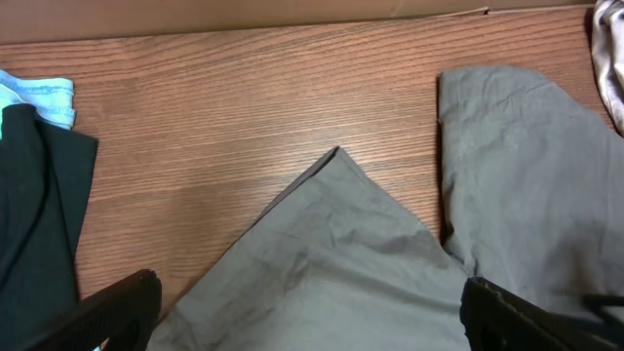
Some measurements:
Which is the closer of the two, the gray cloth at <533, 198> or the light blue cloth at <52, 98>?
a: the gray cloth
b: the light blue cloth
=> b: the light blue cloth
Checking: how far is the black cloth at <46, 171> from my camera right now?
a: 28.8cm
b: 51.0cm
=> a: 28.8cm
